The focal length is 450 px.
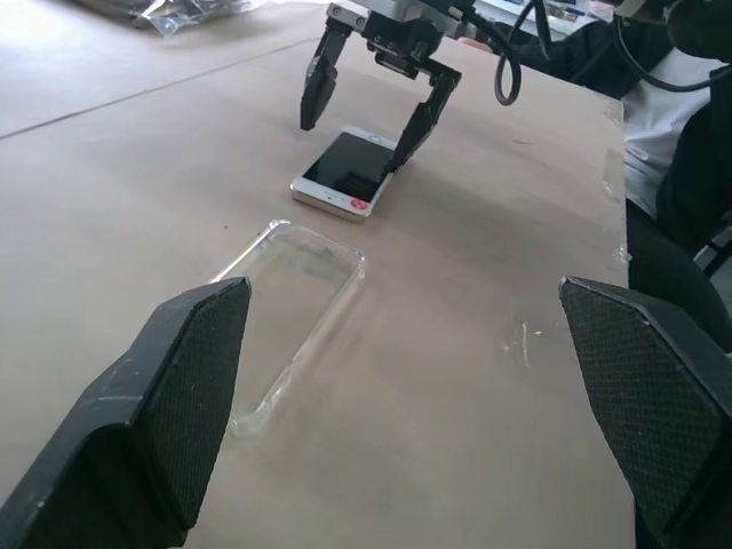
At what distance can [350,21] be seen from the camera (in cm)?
29.8

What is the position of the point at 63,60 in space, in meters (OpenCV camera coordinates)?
(-0.242, -0.173, 0.356)

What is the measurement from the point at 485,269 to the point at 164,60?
0.339 meters

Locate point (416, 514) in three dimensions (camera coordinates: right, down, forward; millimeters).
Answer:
(17, 82, 155)

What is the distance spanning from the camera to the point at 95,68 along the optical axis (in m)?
0.358

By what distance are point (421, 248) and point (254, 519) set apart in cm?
18.0

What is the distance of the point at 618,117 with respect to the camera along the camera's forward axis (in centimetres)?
60.6

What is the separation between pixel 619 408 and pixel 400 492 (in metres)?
0.102

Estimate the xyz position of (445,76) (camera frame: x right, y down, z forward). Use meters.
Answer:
(0.054, -0.136, 0.304)

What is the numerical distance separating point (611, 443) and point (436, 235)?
21.8 cm

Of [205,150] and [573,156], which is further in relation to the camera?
[573,156]

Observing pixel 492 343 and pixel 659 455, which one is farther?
pixel 492 343

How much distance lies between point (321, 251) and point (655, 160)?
0.967 metres

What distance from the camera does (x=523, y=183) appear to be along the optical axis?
0.382 m

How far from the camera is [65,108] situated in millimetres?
304

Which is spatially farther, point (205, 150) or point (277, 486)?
point (205, 150)

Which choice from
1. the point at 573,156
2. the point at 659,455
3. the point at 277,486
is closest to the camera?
the point at 659,455

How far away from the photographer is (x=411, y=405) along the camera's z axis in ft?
0.624

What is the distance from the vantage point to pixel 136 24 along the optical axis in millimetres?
422

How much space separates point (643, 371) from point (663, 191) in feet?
3.432

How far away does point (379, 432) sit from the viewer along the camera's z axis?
0.581 ft

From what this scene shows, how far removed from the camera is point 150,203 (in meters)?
0.248

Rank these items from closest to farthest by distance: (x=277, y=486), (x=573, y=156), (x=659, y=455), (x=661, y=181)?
1. (x=659, y=455)
2. (x=277, y=486)
3. (x=573, y=156)
4. (x=661, y=181)
